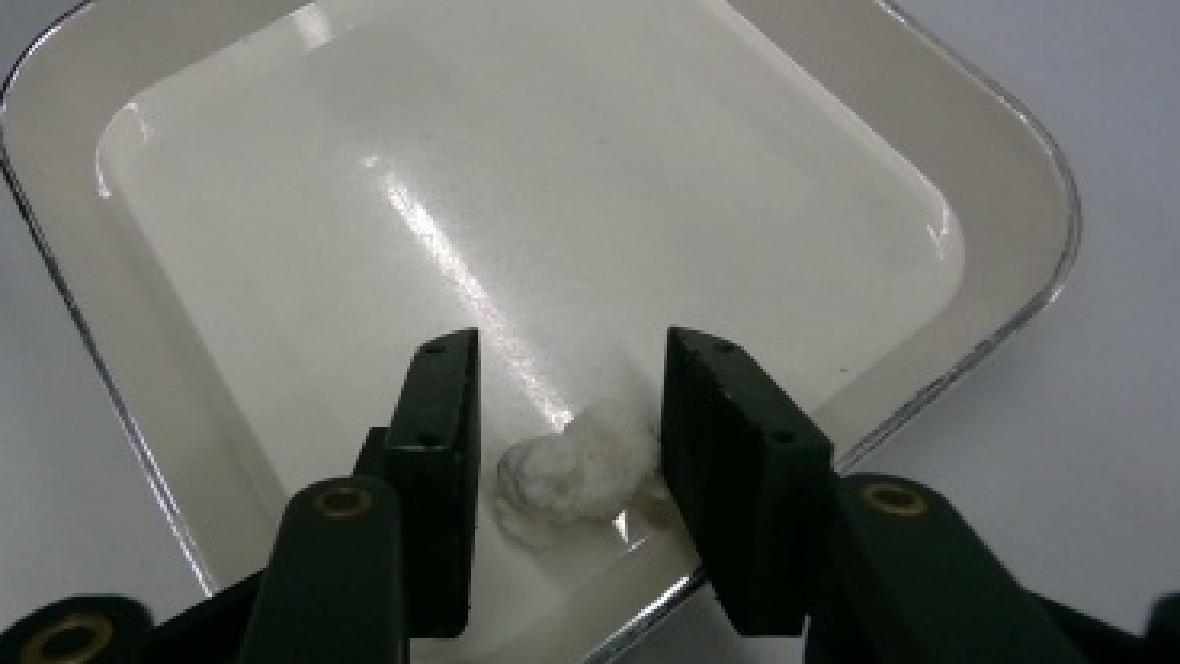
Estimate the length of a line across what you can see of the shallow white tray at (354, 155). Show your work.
Actual size: about 16.3 cm
Opposite edges: (72, 299), (1019, 112)
Size in the image = sqrt((1019 - 72)^2 + (299 - 112)^2) = 965 px
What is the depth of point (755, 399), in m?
0.073
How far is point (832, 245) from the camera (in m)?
0.127
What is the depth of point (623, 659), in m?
0.103
